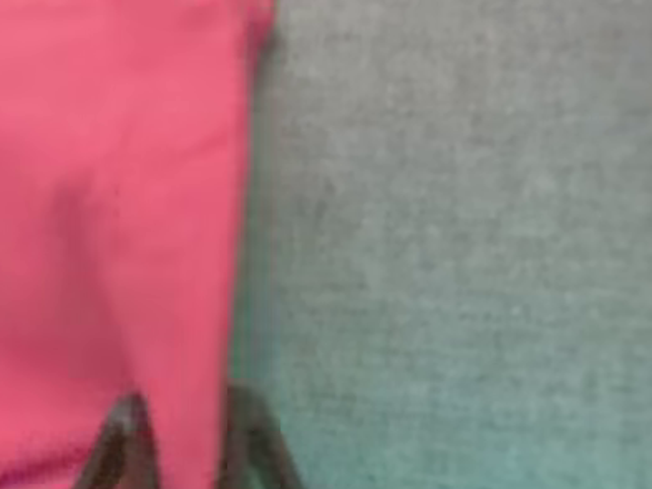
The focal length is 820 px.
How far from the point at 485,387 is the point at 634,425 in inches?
0.77

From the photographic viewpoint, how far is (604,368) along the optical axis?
121 millimetres

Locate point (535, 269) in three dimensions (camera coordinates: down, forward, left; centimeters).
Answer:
(0.4, 12.9, -3.0)

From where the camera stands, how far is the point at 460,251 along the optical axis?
5.13 inches

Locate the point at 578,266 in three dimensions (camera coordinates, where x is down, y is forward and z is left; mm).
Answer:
(4, 129, -36)

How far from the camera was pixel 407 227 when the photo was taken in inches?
5.23

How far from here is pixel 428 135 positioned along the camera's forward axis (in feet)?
0.47

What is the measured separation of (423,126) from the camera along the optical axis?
0.14 m

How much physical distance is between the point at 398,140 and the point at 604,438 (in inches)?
2.23

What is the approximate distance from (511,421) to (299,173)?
52mm

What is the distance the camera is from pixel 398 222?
0.13 m

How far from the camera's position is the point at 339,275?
0.419 ft

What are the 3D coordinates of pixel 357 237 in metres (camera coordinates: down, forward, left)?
(-0.001, 0.132, -0.005)

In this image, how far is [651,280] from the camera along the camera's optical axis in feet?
0.42

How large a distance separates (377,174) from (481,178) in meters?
0.02

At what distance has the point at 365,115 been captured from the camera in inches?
5.69
